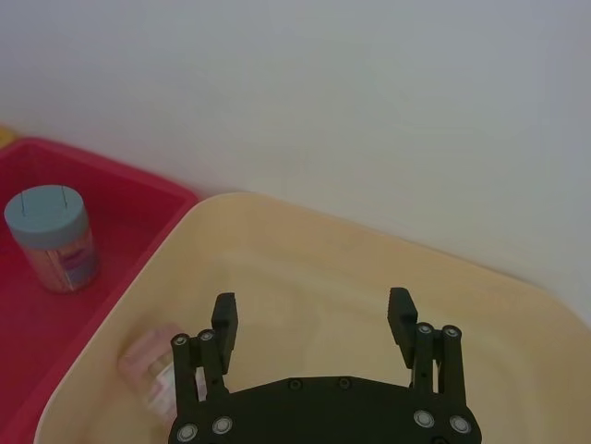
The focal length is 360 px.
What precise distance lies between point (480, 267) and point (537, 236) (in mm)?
50

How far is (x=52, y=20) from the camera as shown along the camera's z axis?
0.26m

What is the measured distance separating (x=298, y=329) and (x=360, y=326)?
0.191 ft

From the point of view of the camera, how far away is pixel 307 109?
258mm

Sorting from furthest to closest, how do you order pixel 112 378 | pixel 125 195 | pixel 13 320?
pixel 125 195 → pixel 13 320 → pixel 112 378

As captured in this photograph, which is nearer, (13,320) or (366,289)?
(13,320)

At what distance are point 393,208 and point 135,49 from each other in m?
0.23

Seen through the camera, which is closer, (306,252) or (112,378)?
(112,378)

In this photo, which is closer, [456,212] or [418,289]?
[456,212]

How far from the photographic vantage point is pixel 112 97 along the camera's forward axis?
0.974 ft

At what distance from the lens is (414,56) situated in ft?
0.70

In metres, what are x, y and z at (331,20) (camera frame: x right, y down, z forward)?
(0.021, -0.119, 0.213)

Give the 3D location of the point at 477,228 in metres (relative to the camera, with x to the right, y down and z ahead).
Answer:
(0.143, 0.005, 0.286)

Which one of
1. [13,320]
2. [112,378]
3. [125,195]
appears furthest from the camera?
[125,195]

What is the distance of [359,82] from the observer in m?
0.23

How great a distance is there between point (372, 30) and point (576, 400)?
32.5 centimetres

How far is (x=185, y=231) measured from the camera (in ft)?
0.95

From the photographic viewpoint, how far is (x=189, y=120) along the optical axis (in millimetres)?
295

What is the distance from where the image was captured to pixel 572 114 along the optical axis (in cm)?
20.8

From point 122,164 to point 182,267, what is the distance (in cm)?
11.1

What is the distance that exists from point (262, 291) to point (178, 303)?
2.93 inches

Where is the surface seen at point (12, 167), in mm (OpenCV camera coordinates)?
(-247, -47, 312)

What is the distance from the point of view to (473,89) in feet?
0.71
